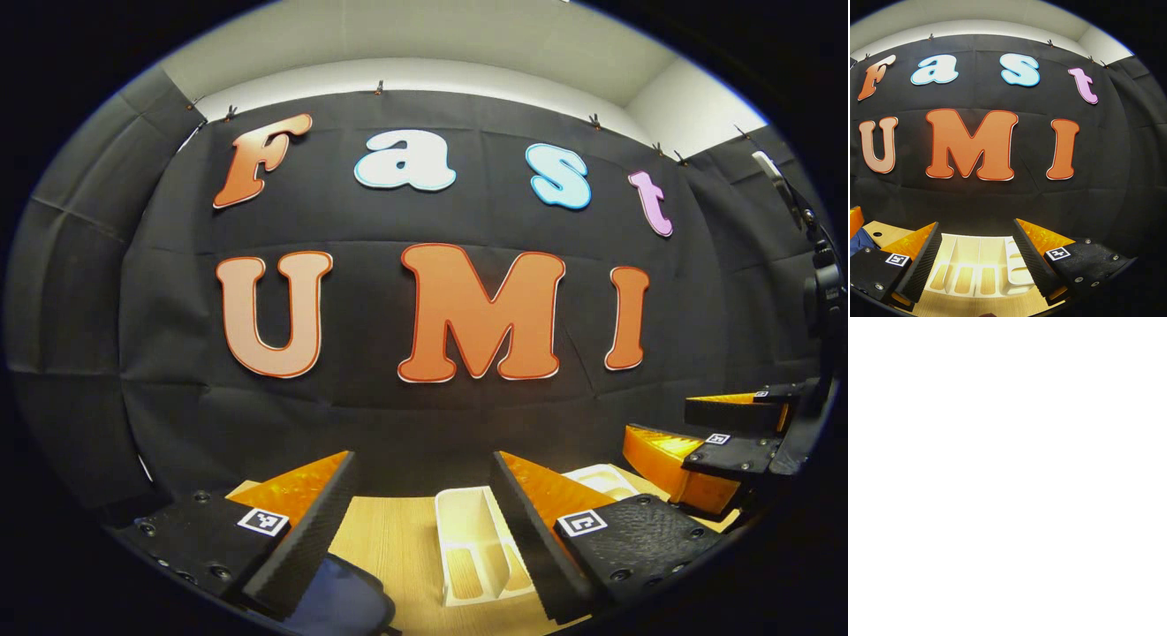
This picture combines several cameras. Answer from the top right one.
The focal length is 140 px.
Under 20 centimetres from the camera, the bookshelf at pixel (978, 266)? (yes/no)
No.
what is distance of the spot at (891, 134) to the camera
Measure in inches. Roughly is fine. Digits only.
16
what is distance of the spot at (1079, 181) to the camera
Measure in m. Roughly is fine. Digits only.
0.57
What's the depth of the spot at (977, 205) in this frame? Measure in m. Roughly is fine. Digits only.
0.53
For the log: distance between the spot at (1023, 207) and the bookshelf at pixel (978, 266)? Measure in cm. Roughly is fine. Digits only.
32
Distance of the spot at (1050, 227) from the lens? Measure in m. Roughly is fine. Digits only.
0.60
